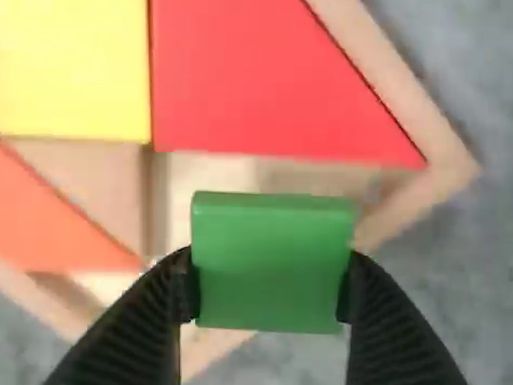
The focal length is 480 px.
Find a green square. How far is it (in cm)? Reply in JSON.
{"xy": [271, 253], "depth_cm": 11.1}
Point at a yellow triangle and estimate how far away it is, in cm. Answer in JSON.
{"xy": [41, 45], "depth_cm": 10.9}
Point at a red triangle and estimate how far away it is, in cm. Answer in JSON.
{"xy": [251, 79], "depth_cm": 11.3}
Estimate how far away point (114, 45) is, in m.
0.109
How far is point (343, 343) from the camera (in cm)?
15.7
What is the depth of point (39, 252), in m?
0.127
